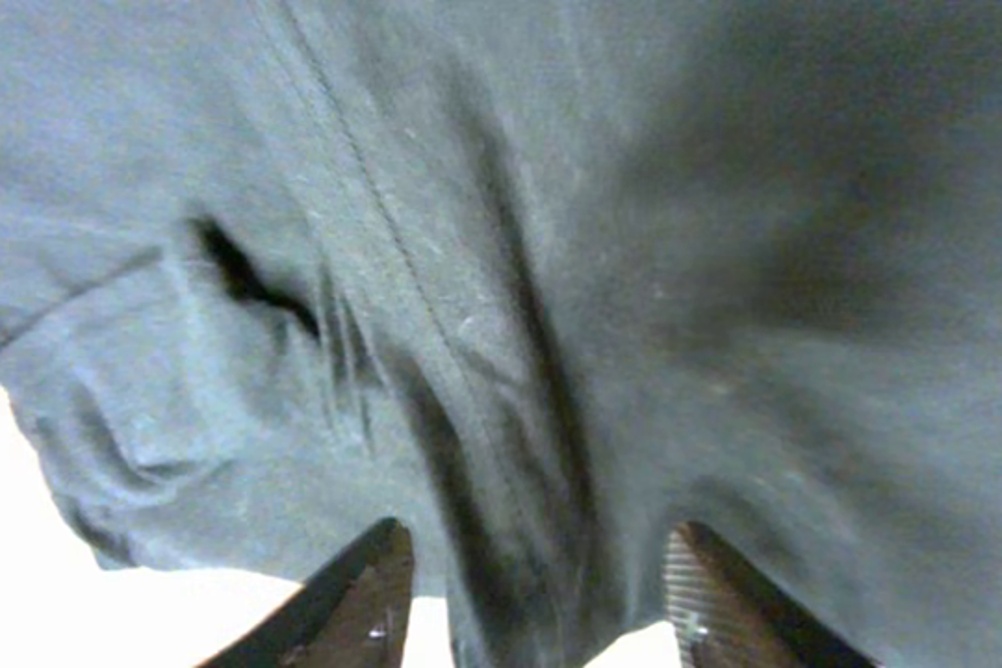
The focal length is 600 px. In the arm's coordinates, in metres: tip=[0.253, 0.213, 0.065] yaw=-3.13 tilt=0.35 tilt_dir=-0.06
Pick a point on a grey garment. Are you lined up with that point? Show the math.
Grey garment: pixel (540, 277)
Spot straight below the gripper: (625, 381)
Offset right in the picture ≈ -0.021 m
Offset up in the picture ≈ 0.025 m
Picture right, in the arm's axes = (cos(yaw), sin(yaw)) = (cos(-3.13), sin(-3.13)) = (-1.000, -0.012)
Picture up, in the arm's axes = (-sin(yaw), cos(yaw)) = (0.012, -1.000)
Move = offset right · picture right + offset up · picture up = -0.021 · (-1.000, -0.012) + 0.025 · (0.012, -1.000) = (0.021, -0.025) m
New position = tip + move = (0.253, 0.213) + (0.021, -0.025) = (0.274, 0.188) m
Length of the move = √(0.021² + (-0.025)²) = 0.033 m
Lined up (within 0.02 m)? 0.033 ≥ 0.02, so no
